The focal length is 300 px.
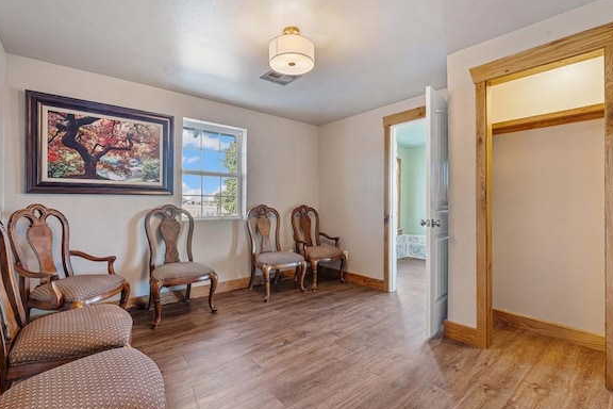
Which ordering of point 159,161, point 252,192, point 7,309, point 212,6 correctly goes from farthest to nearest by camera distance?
point 252,192 > point 159,161 > point 212,6 > point 7,309

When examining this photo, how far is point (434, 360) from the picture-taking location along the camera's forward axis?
205 centimetres

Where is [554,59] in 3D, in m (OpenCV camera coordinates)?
(1.62, -0.95, 1.93)

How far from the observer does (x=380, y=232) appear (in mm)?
3840

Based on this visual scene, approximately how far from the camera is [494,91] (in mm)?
2699

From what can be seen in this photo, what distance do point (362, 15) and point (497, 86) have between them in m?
1.57

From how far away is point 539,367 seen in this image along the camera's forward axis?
1933mm

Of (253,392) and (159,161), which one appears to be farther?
(159,161)

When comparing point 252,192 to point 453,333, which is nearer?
point 453,333

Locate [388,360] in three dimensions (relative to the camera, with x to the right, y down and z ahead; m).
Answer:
(0.58, 1.08, 2.05)

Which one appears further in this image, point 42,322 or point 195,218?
point 195,218

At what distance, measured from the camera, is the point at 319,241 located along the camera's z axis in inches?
175

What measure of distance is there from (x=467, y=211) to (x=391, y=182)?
1460mm

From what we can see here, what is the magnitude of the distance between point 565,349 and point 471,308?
2.29ft

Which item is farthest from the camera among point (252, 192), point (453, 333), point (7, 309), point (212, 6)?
point (252, 192)

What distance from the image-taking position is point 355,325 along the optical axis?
266cm

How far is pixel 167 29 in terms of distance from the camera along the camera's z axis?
212cm

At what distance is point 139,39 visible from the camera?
2267 millimetres

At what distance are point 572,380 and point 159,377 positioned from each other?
2.32 m

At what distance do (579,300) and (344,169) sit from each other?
9.41ft

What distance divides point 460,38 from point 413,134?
10.1ft

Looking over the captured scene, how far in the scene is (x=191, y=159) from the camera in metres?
3.56

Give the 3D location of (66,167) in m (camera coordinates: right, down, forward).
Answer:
(-2.17, -0.33, 2.74)
